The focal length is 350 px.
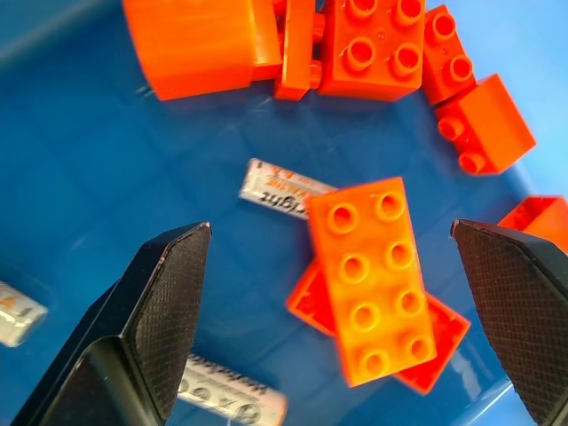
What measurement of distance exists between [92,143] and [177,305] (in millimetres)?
65

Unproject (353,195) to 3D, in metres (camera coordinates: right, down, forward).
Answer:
(0.022, -0.005, 0.104)

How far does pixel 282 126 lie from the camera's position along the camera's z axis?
0.407 ft

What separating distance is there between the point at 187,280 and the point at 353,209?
51mm

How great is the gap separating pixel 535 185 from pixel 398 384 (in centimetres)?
9.8

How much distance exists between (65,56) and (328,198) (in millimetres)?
89

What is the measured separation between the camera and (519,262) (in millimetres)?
72

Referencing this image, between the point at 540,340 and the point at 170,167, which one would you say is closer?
the point at 540,340

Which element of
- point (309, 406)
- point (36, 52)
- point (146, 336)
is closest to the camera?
point (146, 336)

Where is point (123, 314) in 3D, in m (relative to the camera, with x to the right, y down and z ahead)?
(-0.027, 0.018, 0.060)

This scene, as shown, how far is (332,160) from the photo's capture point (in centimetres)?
12.9

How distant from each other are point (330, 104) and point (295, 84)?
0.070 feet

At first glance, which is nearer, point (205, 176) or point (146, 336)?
point (146, 336)

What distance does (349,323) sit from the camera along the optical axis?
104 mm

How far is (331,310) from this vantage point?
0.374 ft

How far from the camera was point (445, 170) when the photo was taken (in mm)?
136

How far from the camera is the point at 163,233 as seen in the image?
0.295 ft

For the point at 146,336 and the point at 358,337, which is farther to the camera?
the point at 358,337

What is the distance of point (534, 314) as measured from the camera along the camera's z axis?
0.068 m

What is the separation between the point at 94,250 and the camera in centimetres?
11.0

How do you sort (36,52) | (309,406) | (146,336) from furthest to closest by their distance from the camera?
(309,406) > (36,52) > (146,336)

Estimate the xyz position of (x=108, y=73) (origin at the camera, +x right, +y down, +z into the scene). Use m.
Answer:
(-0.053, -0.043, 0.107)
